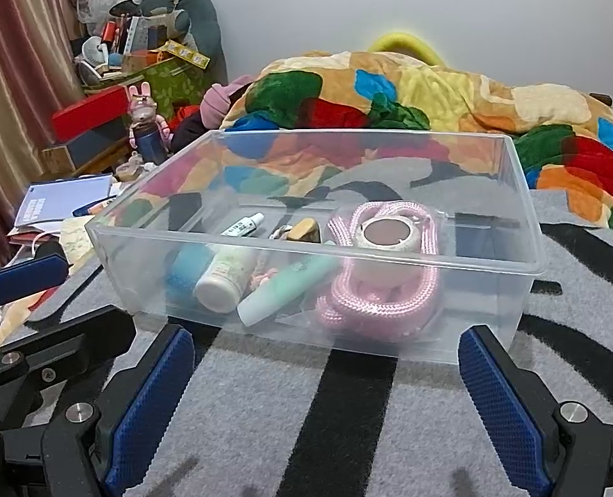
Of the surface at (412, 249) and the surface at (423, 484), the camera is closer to the surface at (423, 484).
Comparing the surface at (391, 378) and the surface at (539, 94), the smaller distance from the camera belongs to the surface at (391, 378).
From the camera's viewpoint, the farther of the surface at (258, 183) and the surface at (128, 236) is the surface at (258, 183).
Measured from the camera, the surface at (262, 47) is 1739mm away.
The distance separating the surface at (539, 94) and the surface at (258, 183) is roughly 683mm.
